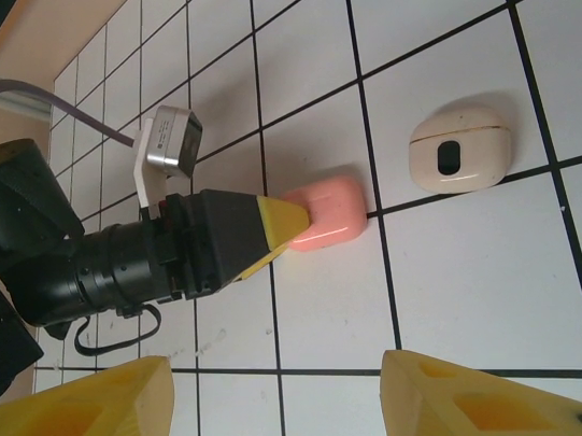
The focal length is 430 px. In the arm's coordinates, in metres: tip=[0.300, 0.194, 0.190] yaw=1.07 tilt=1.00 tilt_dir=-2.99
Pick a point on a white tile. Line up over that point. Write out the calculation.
White tile: pixel (484, 275)
Going straight down, the gripper lands at: (514, 350)
Error right in the image: about -0.008 m
Error up in the image: about 0.040 m
Image right, in the arm's axes = (cos(yaw), sin(yaw)) = (cos(1.07), sin(1.07)) = (0.480, 0.877)
Image up, in the arm's axes = (-sin(yaw), cos(yaw)) = (-0.877, 0.480)
Move = error right * image right + error up * image up = -0.008 * (0.480, 0.877) + 0.040 * (-0.877, 0.480) = (-0.039, 0.012) m
New position = tip + move = (0.300, 0.194) + (-0.039, 0.012) = (0.261, 0.206) m
Distance to move = sqrt((-0.039)^2 + 0.012^2) = 0.041 m
Lined up before the move (within 0.02 m)? 0.041 >= 0.02, so no
